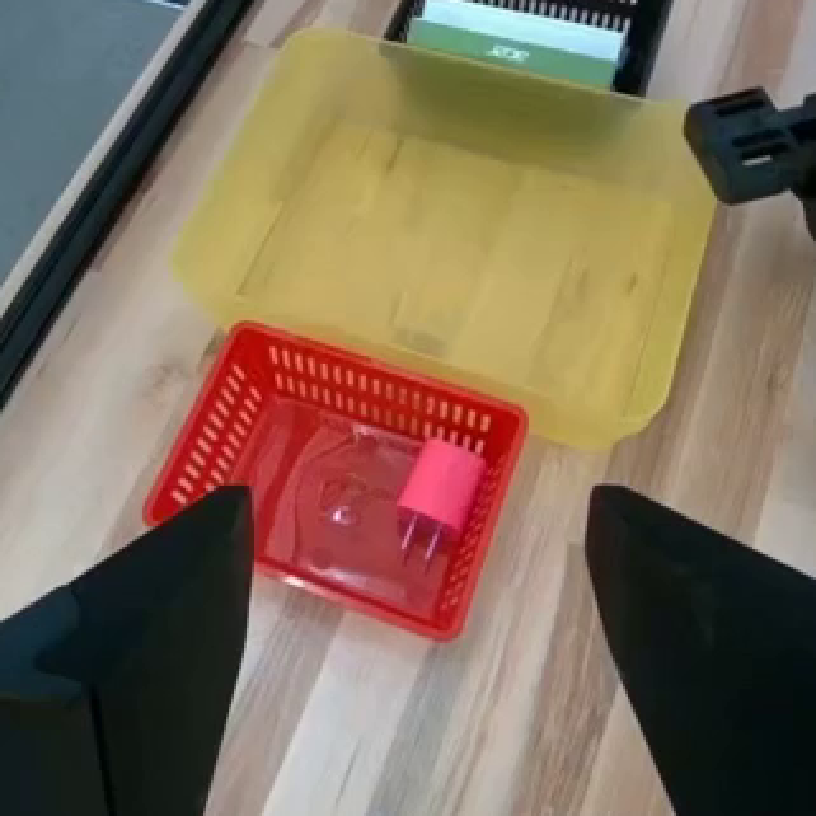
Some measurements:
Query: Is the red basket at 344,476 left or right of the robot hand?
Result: Going by the photo, left.
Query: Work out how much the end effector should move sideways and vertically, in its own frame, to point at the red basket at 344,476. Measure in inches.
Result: Shift 0.6 inches left and 5.5 inches down.
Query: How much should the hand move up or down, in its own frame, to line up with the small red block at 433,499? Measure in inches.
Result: You'd move 5.2 inches down.
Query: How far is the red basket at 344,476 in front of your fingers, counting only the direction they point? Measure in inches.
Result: Estimated 11.6 inches.
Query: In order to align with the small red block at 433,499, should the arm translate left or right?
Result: Should be right.
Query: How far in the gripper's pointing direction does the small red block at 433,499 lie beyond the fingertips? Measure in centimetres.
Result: Around 25.5 centimetres to go.
